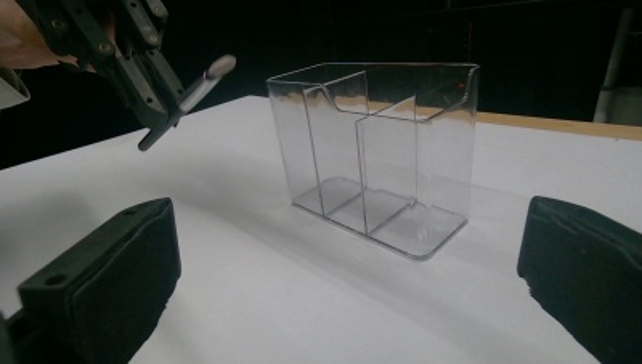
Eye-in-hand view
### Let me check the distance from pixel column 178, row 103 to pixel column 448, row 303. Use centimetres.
17.6

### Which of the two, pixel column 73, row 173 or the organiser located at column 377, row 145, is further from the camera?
pixel column 73, row 173

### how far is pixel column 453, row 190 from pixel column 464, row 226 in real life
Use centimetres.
3.7

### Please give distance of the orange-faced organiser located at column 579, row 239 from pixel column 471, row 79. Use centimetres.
not in frame

